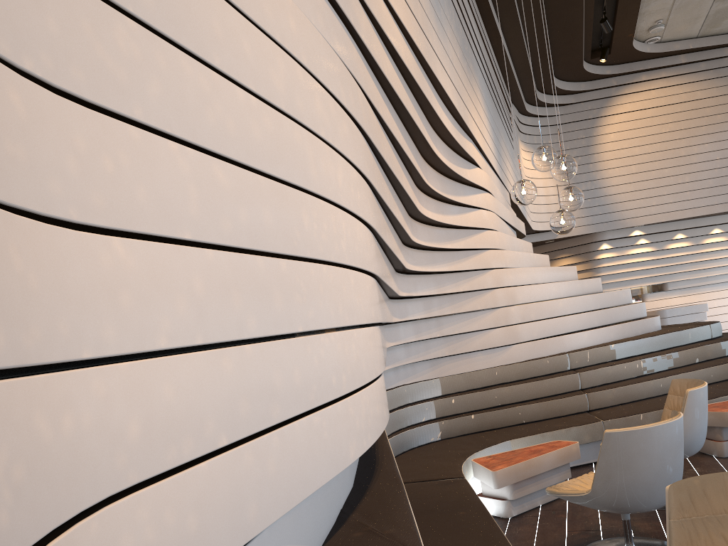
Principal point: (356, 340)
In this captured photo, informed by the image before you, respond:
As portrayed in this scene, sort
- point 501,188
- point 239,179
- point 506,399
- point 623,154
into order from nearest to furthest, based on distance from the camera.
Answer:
point 239,179 → point 506,399 → point 501,188 → point 623,154

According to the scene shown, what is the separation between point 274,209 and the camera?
1.40 m

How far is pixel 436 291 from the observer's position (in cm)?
524

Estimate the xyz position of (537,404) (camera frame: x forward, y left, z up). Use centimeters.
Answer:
(561, -162, -57)

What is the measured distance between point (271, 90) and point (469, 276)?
13.9 ft

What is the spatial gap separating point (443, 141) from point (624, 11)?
7848 mm

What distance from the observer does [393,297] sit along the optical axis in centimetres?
470

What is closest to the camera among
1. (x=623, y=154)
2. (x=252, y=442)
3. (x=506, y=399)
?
(x=252, y=442)

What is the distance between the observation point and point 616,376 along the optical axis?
6060 mm

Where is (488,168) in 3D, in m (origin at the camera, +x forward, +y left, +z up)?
(6.21, -1.31, 1.71)

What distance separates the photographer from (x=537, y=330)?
6071 mm

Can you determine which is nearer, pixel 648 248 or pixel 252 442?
pixel 252 442

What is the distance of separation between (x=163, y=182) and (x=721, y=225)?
15234mm

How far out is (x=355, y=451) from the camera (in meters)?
1.68

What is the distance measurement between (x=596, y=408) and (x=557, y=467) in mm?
1468

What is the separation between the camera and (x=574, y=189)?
414cm

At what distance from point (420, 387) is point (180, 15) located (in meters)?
4.47

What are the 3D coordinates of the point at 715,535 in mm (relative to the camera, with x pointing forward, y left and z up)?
(2090, -1196, -650)

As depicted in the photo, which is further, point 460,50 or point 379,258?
point 460,50

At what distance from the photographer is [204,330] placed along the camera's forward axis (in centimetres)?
107

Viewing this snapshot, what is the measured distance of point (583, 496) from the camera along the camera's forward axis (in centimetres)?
325

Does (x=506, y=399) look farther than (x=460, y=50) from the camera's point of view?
Yes

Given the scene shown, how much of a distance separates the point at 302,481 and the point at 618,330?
20.0ft
